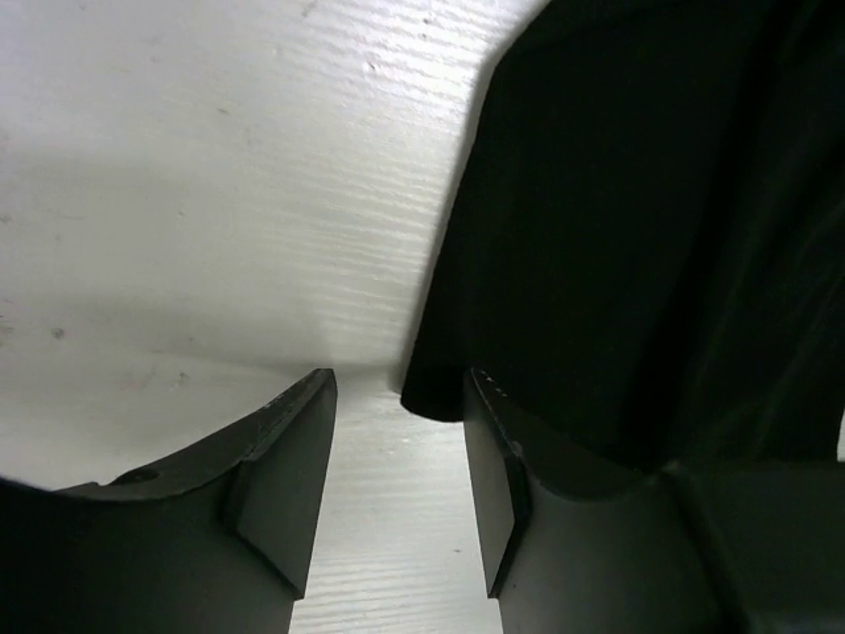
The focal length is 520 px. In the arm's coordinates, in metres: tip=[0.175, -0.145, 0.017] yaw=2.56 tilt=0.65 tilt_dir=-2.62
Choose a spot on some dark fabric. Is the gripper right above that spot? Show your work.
Dark fabric: pixel (641, 260)
Where the gripper would land: (384, 366)
Error right in the image: about 0.085 m
Error up in the image: about 0.029 m
Image right, in the arm's axes = (cos(yaw), sin(yaw)) = (cos(2.56), sin(2.56)) = (-0.836, 0.549)
Image up, in the arm's axes = (-sin(yaw), cos(yaw)) = (-0.549, -0.836)
Move = error right * image right + error up * image up = 0.085 * (-0.836, 0.549) + 0.029 * (-0.549, -0.836) = (-0.087, 0.022) m
New position = tip + move = (0.175, -0.145) + (-0.087, 0.022) = (0.088, -0.123) m
Length of the move = sqrt((-0.087)^2 + 0.022^2) = 0.090 m
Lined up (within 0.02 m)? 0.090 >= 0.02, so no
